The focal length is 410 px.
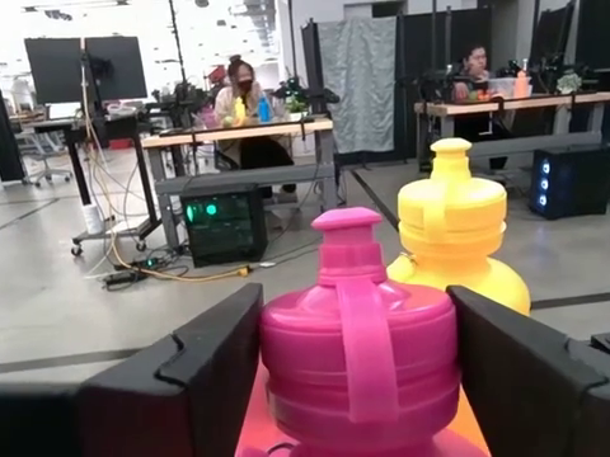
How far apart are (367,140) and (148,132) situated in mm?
3087

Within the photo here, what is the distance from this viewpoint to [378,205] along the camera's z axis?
375.5 cm

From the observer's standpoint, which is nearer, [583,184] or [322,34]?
[583,184]

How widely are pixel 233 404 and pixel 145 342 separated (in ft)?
6.990

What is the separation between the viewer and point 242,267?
2692 millimetres

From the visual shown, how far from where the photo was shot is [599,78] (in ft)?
10.541

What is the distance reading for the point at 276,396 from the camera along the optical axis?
91 millimetres

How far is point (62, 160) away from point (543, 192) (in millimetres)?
6144

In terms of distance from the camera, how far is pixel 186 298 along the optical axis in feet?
7.877

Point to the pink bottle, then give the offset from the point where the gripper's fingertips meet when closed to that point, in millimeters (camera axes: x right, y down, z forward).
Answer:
(356, 333), offset (-3, 1, -29)

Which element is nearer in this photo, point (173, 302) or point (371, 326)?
point (371, 326)

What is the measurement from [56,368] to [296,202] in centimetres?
215.8

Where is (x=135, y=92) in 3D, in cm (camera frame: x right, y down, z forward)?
(-121.0, -97.7, 298.0)

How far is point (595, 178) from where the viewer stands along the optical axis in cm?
299.1

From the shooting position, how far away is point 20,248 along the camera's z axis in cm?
347.6

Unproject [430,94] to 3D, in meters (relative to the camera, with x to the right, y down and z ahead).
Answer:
(1.048, -1.121, 3.431)

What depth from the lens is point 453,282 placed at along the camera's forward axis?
0.181 m

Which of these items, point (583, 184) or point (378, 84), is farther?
point (378, 84)
